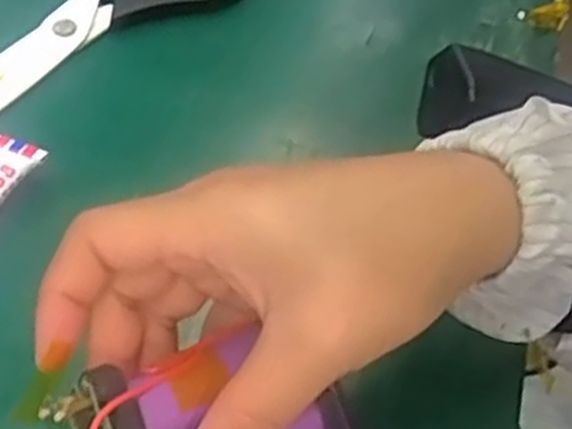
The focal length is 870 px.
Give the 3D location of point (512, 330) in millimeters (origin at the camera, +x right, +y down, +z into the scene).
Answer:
(70, 36, 287)

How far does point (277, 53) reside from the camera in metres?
0.435

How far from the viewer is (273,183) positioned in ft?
0.810

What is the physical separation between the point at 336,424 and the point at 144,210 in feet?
0.324

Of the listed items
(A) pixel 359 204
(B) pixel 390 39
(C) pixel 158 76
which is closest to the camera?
(A) pixel 359 204

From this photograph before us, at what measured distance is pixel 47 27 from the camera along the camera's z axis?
0.414 m

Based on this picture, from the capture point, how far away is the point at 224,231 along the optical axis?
0.237 metres

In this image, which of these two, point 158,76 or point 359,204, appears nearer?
point 359,204

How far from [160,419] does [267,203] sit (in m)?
0.071

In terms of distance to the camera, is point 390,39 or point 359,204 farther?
point 390,39

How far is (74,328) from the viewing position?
25.3 cm

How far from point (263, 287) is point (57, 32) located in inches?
9.12

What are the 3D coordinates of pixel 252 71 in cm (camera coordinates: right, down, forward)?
(-1.6, -7.0, 42.8)

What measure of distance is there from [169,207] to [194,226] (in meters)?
0.011

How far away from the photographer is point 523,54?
45.5 centimetres

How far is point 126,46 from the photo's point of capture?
1.367 feet

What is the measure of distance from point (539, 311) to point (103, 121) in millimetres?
211

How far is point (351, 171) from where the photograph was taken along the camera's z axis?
10.11 inches

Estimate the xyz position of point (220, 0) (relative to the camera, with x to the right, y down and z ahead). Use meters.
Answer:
(-0.033, -0.110, 0.443)

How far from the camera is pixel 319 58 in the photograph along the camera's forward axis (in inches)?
17.36

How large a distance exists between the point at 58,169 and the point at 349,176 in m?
0.173

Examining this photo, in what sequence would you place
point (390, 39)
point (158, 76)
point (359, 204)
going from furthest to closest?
1. point (390, 39)
2. point (158, 76)
3. point (359, 204)
